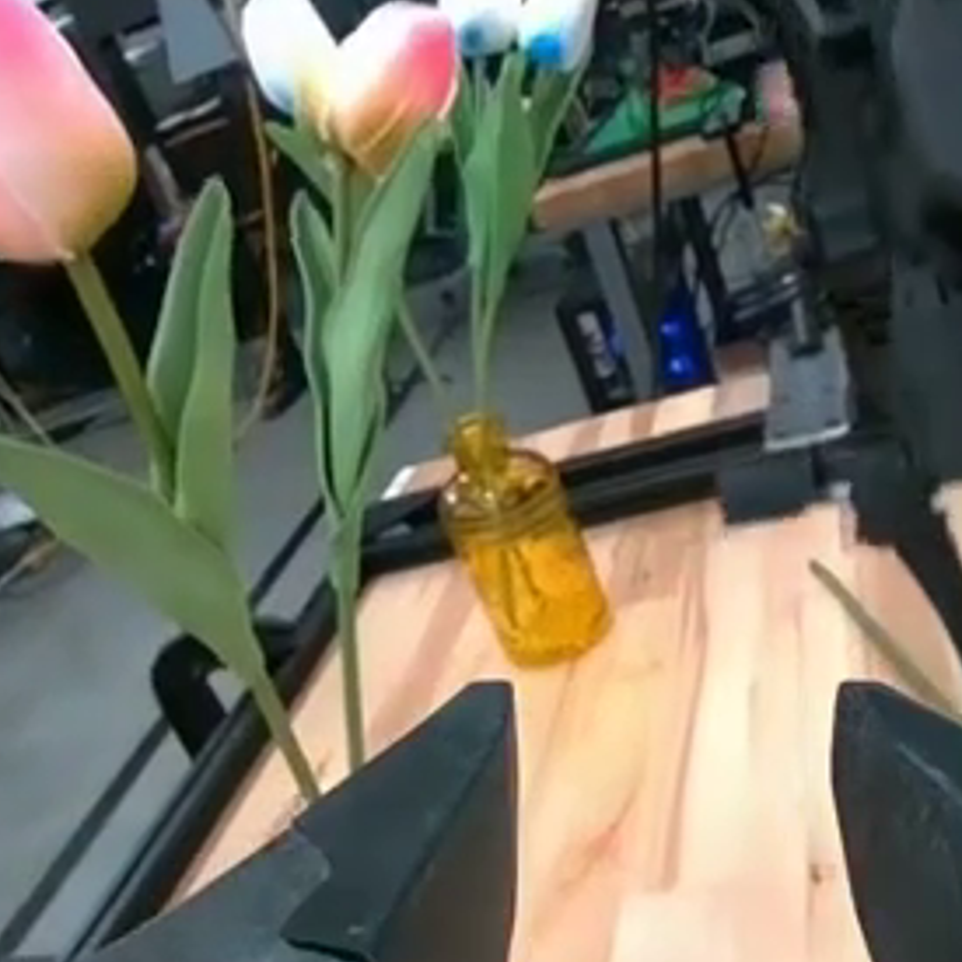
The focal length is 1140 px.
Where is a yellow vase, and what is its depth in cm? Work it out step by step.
Pixel: (508, 526)
Edges: (467, 414), (562, 658)
Apparent span = sqrt((562 - 467)^2 + (658 - 414)^2) = 262 px
Real span: about 13.5 cm
Depth = focal length * real span / apparent span = 1140 * 13.5 / 262 = 58.7 cm
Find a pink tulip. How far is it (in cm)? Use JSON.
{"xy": [19, 145], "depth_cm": 18.2}
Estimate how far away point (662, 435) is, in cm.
76.5
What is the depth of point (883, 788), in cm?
9.1
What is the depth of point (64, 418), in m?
5.516
